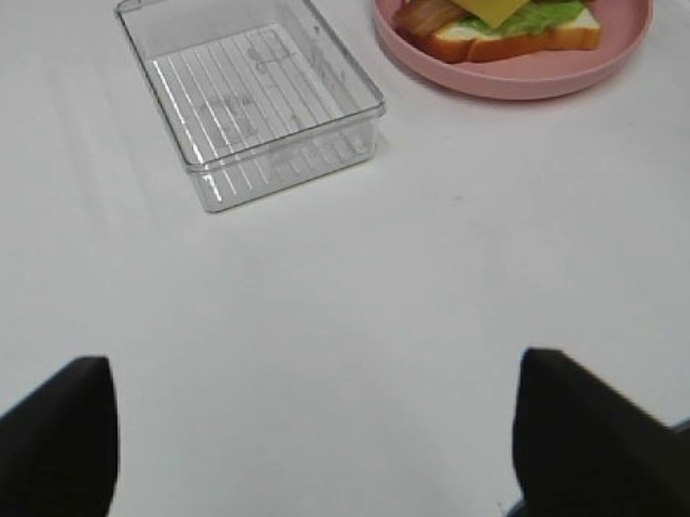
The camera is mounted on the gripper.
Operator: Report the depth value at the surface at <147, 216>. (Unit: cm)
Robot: 46.6 centimetres
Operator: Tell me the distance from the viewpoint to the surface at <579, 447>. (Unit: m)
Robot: 0.100 metres
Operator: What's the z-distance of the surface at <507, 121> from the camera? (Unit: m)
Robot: 0.517 metres
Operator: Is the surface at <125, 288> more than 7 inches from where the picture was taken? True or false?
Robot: True
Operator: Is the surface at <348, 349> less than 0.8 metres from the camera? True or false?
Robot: True
